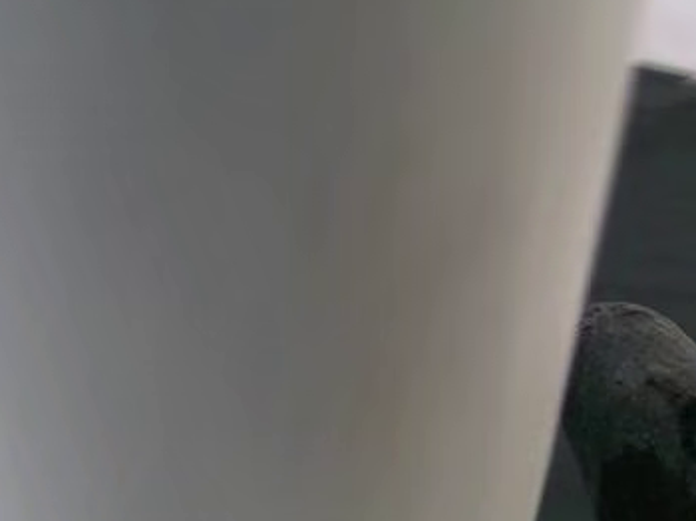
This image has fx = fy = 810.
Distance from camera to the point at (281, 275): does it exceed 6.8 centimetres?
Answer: no
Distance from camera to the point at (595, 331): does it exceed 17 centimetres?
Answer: no
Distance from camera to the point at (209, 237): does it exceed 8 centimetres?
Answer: no
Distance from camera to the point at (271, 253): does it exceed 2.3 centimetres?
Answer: yes
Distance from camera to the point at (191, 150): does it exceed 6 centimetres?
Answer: no
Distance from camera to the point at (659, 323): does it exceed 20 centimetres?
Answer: no
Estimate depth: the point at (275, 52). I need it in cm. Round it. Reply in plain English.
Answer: The range from the camera to the point at (275, 52) is 4 centimetres.
